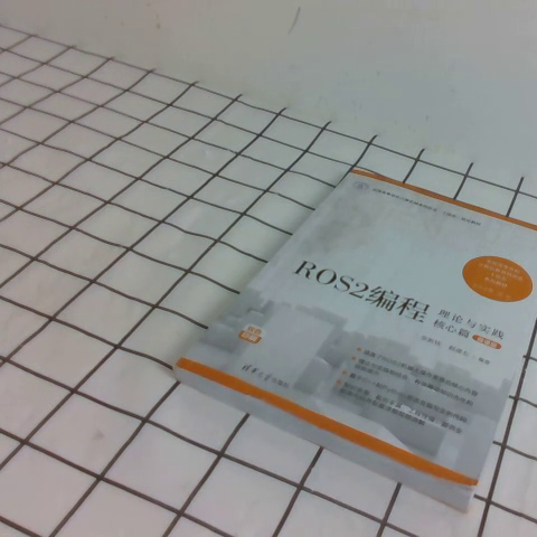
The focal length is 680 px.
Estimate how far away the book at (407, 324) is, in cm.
47.2
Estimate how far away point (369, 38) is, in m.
0.61
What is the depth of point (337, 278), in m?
0.48
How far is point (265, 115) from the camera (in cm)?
66.9
